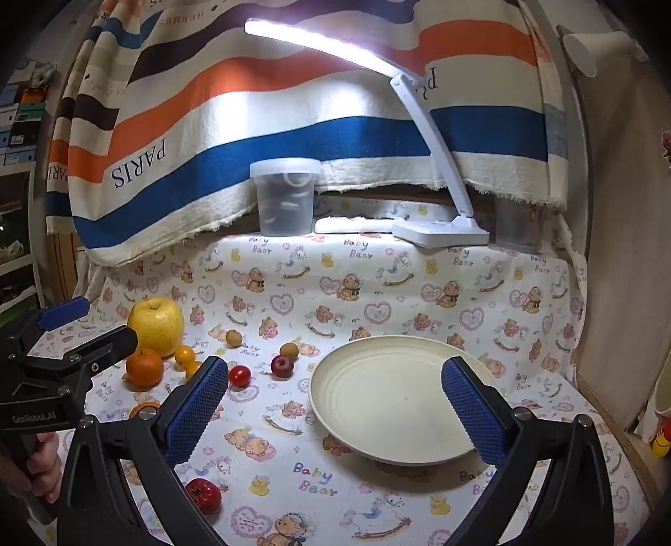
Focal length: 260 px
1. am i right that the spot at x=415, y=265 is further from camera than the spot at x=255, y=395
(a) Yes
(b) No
a
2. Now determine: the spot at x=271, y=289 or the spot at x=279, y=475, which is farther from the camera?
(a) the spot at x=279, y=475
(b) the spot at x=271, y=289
b
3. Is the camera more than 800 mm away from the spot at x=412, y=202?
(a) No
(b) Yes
a
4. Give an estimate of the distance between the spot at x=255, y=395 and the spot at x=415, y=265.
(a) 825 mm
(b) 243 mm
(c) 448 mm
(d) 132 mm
b
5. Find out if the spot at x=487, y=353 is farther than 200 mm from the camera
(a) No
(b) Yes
b
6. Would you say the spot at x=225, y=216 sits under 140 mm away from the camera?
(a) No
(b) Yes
a
